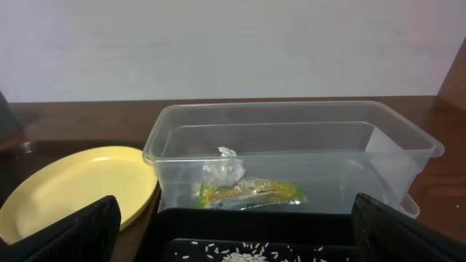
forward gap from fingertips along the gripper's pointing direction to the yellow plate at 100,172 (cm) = 23.3
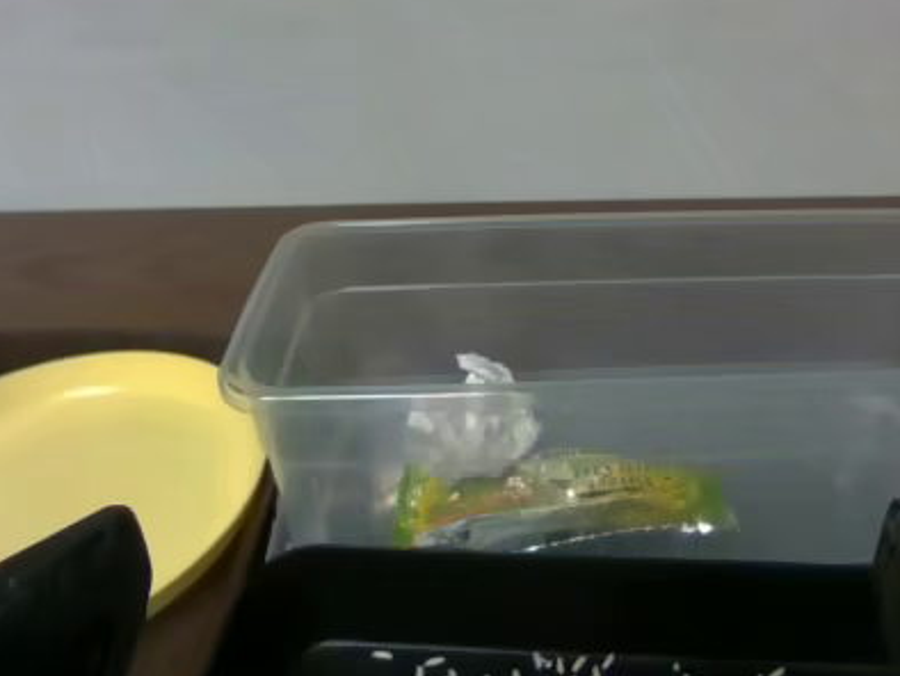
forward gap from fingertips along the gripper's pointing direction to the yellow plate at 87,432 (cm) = 23.3
